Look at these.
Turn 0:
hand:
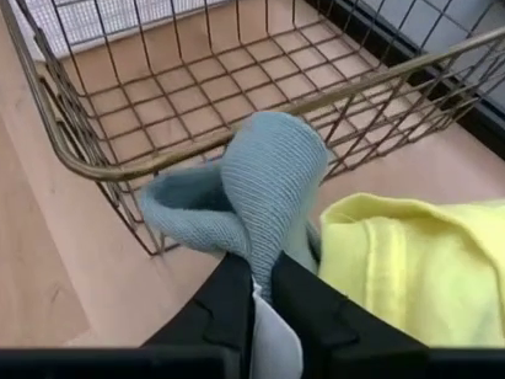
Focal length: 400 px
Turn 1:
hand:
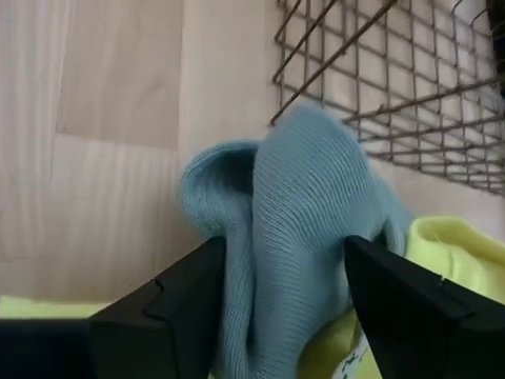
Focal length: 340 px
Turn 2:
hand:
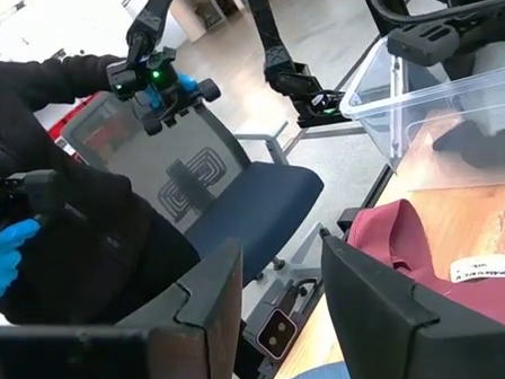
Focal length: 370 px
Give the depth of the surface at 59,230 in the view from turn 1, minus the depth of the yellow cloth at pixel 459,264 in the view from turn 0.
-0.021 m
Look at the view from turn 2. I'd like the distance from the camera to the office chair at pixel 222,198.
1.493 m
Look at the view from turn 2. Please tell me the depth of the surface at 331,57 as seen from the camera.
3.554 m
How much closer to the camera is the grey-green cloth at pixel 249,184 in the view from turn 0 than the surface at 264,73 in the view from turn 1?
0.079 m
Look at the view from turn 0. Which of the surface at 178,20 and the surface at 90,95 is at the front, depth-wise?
the surface at 90,95
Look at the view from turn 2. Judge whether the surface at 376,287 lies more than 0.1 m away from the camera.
no
